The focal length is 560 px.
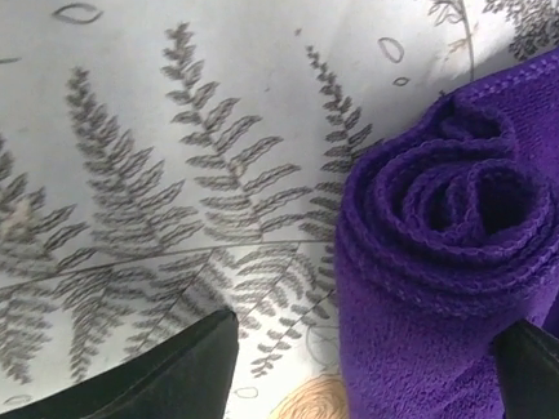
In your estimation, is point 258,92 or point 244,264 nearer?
point 258,92

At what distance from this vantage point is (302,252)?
15.2cm

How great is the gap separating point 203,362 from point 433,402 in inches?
2.70

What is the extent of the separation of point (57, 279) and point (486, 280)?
93mm

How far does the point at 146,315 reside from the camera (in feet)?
0.46

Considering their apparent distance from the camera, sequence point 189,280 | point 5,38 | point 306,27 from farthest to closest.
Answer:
point 189,280 > point 306,27 > point 5,38

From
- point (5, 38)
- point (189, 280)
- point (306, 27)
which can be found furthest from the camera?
point (189, 280)

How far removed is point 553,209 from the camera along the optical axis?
0.13 metres

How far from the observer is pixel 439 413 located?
15.4cm

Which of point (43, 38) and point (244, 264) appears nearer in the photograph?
point (43, 38)

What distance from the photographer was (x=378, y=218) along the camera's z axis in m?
0.13

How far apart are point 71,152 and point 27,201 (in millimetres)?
13

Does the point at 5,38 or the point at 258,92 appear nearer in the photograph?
the point at 5,38

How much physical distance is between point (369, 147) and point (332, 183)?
1.4 centimetres

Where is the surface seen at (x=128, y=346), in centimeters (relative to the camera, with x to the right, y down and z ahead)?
(-3.6, 3.4, 14.2)

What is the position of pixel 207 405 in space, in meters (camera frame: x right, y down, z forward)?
(-0.016, 0.044, 0.126)

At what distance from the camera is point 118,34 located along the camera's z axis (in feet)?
0.35

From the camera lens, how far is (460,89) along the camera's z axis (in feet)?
0.47

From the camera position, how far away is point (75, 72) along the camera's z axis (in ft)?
0.35

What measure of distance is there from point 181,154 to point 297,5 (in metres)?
0.04

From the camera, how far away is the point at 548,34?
0.499ft

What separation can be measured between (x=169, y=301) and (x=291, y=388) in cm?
6.2

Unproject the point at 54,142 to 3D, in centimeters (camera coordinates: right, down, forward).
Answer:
(-4.0, -1.2, 11.1)
